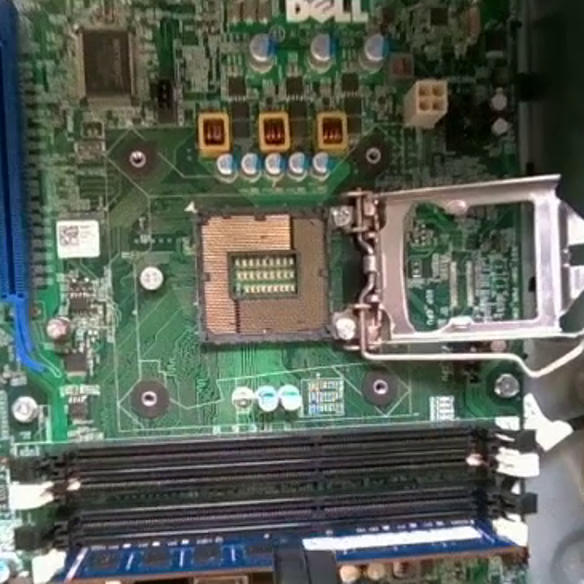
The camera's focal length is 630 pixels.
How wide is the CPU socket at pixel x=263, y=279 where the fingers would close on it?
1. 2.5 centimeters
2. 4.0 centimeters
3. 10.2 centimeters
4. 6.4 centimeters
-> 2
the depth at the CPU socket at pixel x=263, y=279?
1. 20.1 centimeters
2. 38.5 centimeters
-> 1
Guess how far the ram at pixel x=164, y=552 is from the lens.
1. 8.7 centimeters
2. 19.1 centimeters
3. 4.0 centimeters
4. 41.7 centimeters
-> 2
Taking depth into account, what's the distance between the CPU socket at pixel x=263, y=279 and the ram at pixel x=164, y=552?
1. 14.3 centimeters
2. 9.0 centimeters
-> 2
